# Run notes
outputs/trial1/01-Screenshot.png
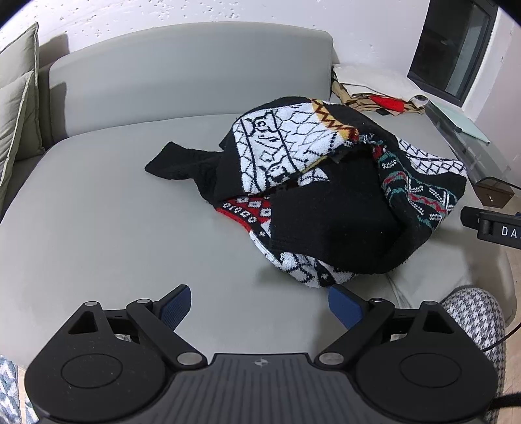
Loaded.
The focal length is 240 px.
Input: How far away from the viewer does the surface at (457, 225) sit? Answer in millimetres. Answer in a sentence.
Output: The distance from the camera to the surface at (457, 225) comes out to 338 mm.
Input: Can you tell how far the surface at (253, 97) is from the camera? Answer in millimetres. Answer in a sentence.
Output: In camera coordinates, the surface at (253, 97) has a depth of 559 mm.
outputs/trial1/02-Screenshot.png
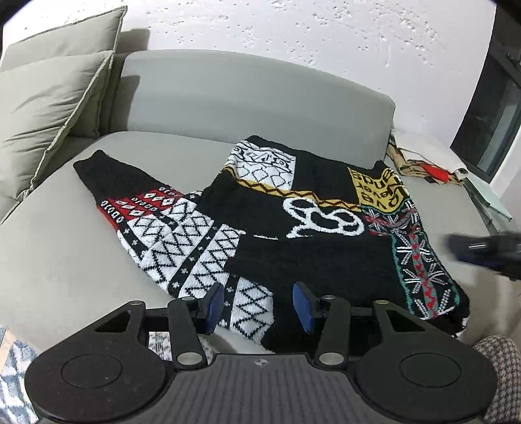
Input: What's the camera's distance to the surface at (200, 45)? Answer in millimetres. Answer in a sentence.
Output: The distance from the camera to the surface at (200, 45) comes out to 570 mm.
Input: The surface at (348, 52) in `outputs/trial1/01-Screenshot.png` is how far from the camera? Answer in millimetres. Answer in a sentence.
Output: The distance from the camera to the surface at (348, 52) in `outputs/trial1/01-Screenshot.png` is 587 mm.
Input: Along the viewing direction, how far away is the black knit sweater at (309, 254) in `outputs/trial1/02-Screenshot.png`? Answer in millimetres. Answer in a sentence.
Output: The distance from the camera to the black knit sweater at (309, 254) in `outputs/trial1/02-Screenshot.png` is 317 mm.
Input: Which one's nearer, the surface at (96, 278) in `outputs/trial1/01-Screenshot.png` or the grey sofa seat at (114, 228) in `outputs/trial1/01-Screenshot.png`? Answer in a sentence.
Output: From the camera's viewpoint, the closer of the surface at (96, 278) in `outputs/trial1/01-Screenshot.png` and the grey sofa seat at (114, 228) in `outputs/trial1/01-Screenshot.png` is the surface at (96, 278) in `outputs/trial1/01-Screenshot.png`.
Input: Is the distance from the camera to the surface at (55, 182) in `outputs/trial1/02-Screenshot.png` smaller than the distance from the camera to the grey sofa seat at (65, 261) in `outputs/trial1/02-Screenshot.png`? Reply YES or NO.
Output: NO.
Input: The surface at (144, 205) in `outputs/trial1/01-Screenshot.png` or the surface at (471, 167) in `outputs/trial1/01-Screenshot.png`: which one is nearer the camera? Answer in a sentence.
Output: In the comparison between the surface at (144, 205) in `outputs/trial1/01-Screenshot.png` and the surface at (471, 167) in `outputs/trial1/01-Screenshot.png`, the closer to the camera is the surface at (144, 205) in `outputs/trial1/01-Screenshot.png`.
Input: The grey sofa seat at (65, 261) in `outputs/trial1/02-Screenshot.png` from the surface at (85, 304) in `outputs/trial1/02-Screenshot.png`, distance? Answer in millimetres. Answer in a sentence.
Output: The grey sofa seat at (65, 261) in `outputs/trial1/02-Screenshot.png` and the surface at (85, 304) in `outputs/trial1/02-Screenshot.png` sit about 80 mm from each other.
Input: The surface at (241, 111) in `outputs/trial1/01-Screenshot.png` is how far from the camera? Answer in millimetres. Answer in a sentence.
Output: The distance from the camera to the surface at (241, 111) in `outputs/trial1/01-Screenshot.png` is 575 mm.
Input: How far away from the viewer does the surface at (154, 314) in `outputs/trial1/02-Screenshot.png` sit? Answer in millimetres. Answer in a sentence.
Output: Along the camera's viewing axis, the surface at (154, 314) in `outputs/trial1/02-Screenshot.png` is 90 mm out.
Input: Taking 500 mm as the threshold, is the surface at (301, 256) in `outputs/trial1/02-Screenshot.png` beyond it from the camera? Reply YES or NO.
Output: NO.
